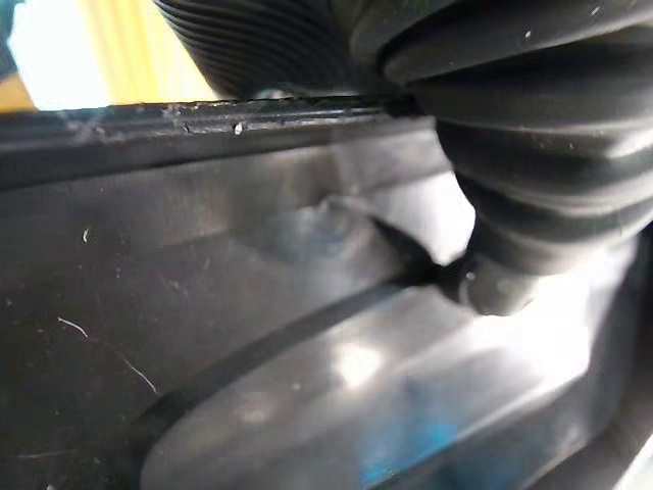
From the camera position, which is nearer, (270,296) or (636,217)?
(636,217)

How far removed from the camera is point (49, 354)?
0.076 meters

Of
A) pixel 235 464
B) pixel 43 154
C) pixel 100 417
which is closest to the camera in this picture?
pixel 43 154

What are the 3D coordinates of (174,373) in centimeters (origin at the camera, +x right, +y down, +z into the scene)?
(-4.7, 3.5, 9.1)

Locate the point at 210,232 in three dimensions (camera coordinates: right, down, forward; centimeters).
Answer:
(-3.4, -0.6, 8.5)

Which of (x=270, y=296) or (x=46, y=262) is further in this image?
(x=270, y=296)

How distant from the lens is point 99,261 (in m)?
0.076

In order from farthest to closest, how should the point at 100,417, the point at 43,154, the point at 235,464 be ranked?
the point at 235,464
the point at 100,417
the point at 43,154

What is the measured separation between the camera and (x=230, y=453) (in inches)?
4.24

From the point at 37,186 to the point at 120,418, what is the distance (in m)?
0.065

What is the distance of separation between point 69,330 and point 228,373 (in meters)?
0.043

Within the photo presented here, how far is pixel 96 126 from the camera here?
6.3 cm

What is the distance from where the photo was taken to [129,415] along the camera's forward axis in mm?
88

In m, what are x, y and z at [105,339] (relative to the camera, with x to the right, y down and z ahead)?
(-0.060, 0.022, 0.081)

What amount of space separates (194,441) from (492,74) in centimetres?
12.3

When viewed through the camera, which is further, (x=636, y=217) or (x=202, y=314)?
(x=202, y=314)

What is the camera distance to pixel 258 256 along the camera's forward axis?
0.305ft

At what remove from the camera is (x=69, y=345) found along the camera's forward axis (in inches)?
3.05

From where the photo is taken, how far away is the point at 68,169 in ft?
0.221

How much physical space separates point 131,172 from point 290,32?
7.1 cm

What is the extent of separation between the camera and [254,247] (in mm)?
91

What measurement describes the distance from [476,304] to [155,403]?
0.103 m

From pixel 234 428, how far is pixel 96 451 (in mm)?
38
